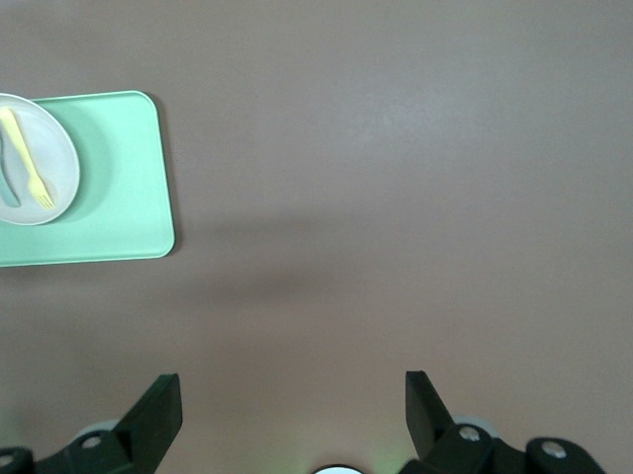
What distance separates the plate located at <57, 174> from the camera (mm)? Approx. 619 mm.
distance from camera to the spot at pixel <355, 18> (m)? Approx. 0.551 m.
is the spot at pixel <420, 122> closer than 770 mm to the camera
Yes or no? Yes.
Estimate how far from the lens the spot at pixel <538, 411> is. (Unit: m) Approx. 0.656 m.
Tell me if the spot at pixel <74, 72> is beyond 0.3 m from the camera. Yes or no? Yes.
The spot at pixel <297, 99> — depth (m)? Approx. 0.579 m.
